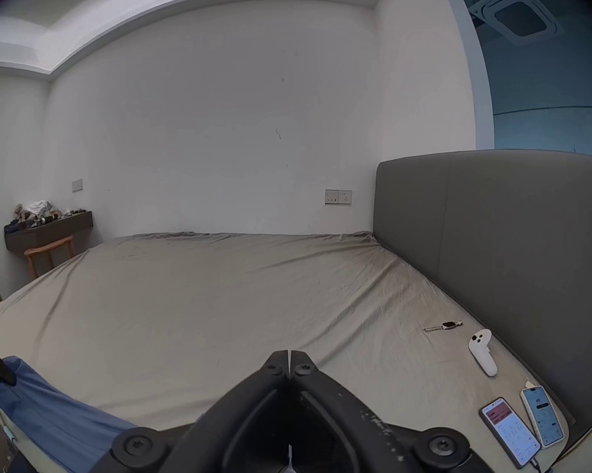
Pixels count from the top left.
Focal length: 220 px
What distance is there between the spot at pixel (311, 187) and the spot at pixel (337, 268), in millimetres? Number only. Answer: 683
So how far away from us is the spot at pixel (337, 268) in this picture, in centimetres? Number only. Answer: 89.9
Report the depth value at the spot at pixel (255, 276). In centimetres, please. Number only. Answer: 80.9
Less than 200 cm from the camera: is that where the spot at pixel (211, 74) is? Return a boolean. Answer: true
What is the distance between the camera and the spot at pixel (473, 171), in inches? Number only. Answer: 20.1
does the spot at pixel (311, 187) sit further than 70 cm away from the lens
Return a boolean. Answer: true
